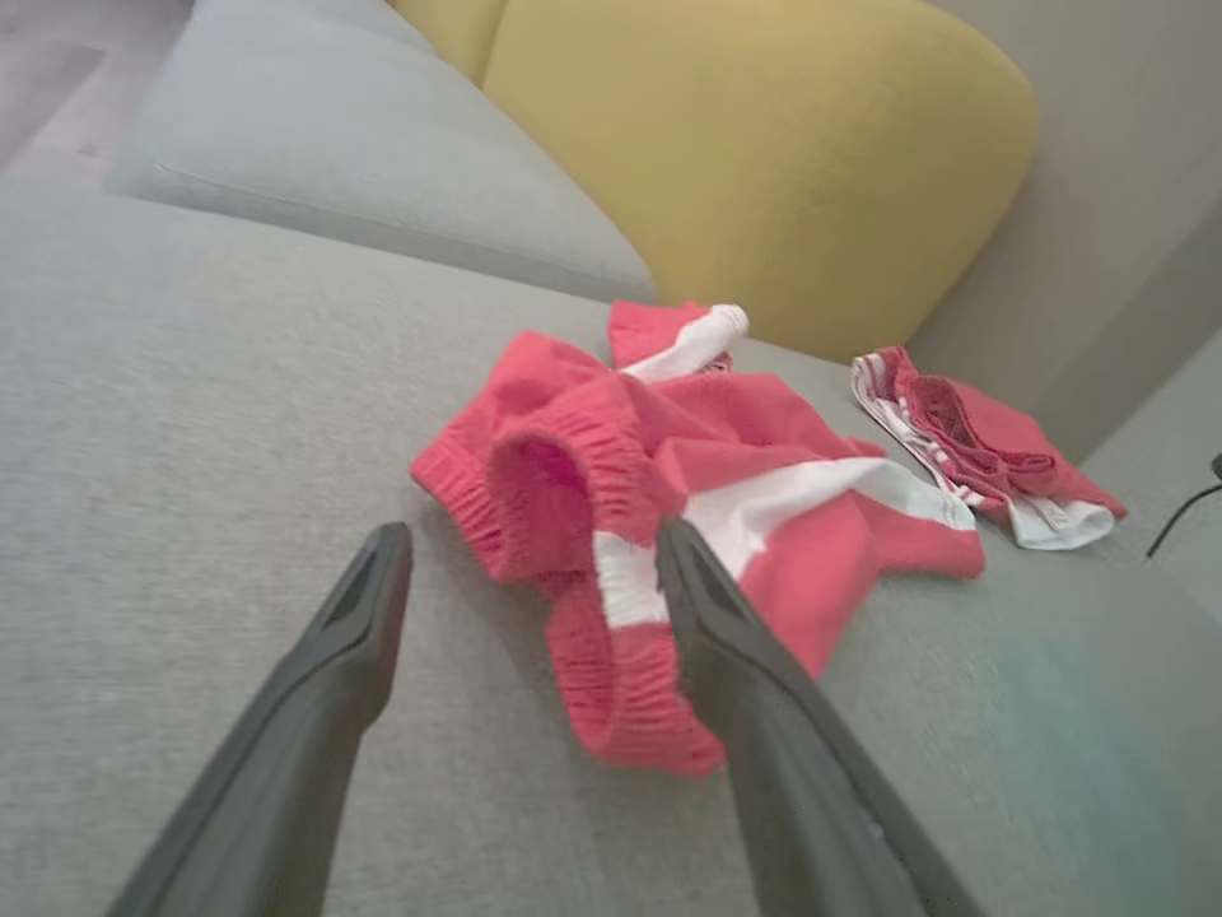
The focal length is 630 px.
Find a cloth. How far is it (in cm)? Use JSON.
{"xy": [979, 443], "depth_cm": 41.4}
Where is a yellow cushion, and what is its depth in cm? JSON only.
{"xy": [792, 135], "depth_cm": 62.9}
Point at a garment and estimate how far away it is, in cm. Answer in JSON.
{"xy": [583, 450], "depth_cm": 13.7}
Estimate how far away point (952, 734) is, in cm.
24.0
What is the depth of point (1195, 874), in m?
0.248
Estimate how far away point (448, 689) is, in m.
0.176
